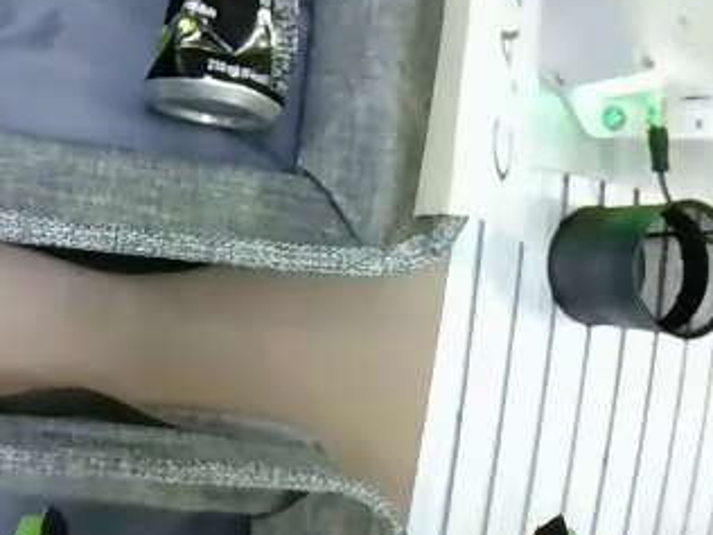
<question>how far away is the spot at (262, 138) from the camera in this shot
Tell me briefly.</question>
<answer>From where the picture was taken, the spot at (262, 138) is about 0.320 m away.</answer>
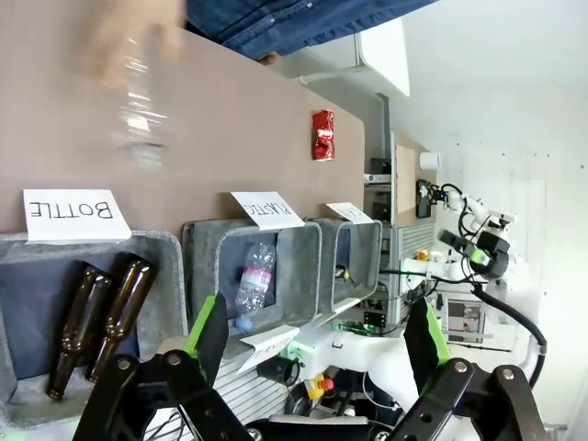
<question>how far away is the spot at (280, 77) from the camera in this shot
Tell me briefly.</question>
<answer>From where the picture was taken, the spot at (280, 77) is about 0.725 m away.</answer>
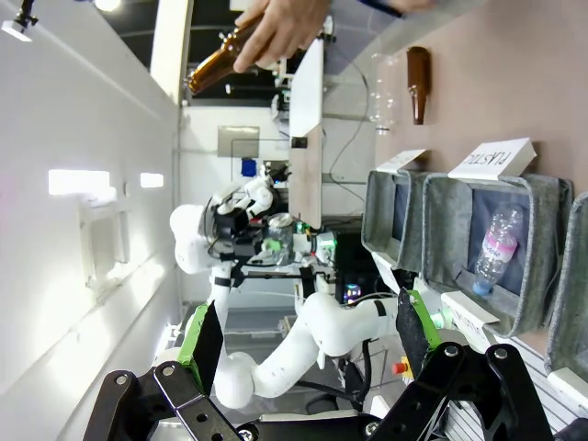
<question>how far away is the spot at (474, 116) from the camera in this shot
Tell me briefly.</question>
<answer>From where the picture was taken, the spot at (474, 116) is about 0.562 m away.</answer>
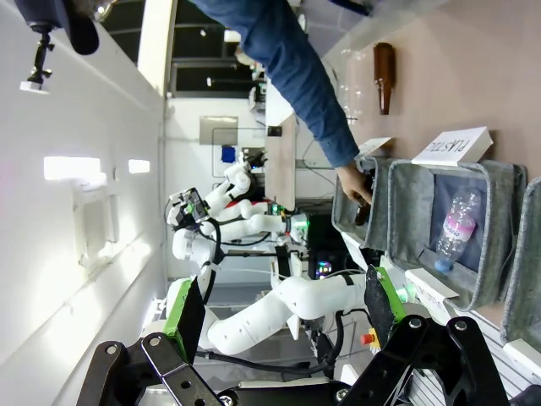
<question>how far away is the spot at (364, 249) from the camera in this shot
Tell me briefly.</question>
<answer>From where the picture was taken, the spot at (364, 249) is about 0.752 m away.</answer>
